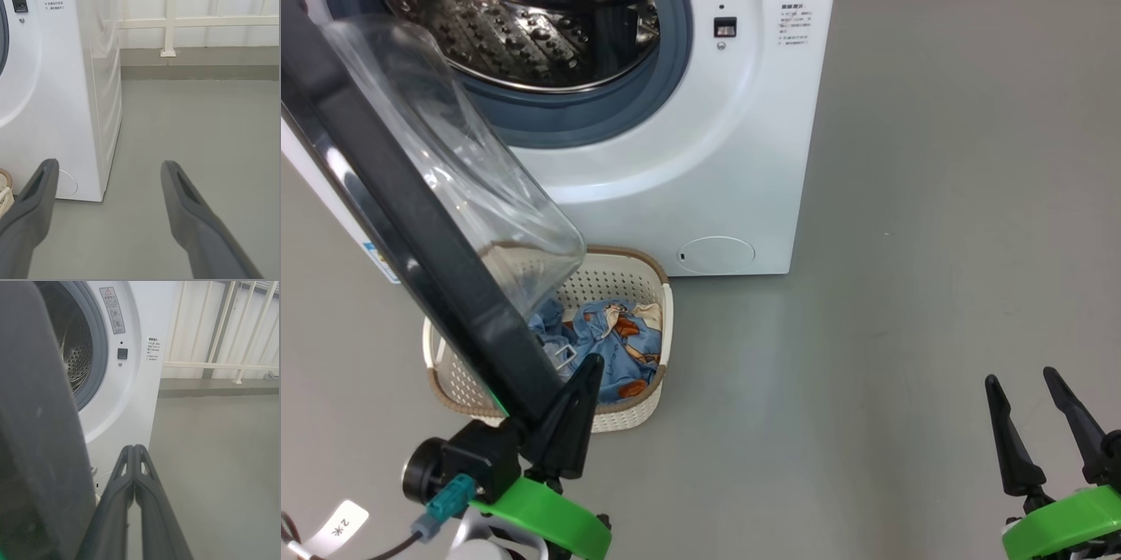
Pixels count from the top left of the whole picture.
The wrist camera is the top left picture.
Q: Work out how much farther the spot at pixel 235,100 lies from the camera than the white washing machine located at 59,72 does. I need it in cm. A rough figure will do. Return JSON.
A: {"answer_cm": 63}
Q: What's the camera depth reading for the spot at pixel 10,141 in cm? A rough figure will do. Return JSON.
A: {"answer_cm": 51}
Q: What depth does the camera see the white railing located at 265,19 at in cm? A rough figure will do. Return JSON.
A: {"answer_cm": 110}
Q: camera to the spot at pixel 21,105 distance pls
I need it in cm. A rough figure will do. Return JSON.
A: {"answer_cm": 46}
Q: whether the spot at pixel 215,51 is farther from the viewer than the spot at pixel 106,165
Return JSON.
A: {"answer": true}
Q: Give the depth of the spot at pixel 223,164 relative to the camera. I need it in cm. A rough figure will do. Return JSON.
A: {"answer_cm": 75}
